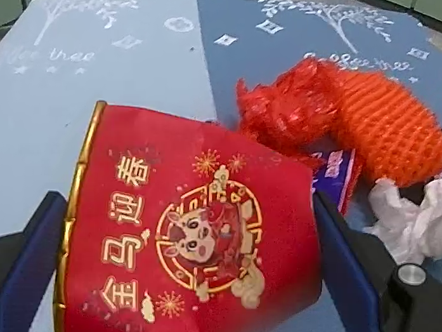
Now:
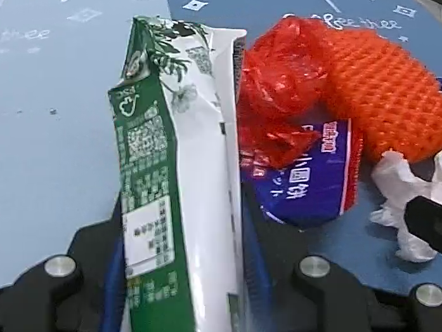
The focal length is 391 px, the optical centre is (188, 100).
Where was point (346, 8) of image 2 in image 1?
[363, 49]
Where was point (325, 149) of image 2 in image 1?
[329, 174]
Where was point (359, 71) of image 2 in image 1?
[364, 105]
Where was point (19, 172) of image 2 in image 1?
[65, 176]
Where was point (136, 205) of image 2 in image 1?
moved
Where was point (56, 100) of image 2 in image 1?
hidden
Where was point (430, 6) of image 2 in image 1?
out of view
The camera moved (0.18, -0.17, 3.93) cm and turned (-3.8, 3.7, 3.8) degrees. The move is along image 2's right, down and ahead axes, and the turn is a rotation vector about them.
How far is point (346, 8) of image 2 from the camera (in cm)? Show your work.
In image 1: (363, 49)
Lens distortion: too large to triangulate
Estimated depth ≈ 38.0 cm
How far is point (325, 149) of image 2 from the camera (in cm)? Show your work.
In image 1: (329, 174)
Lens distortion: too large to triangulate
Estimated depth ≈ 20.5 cm
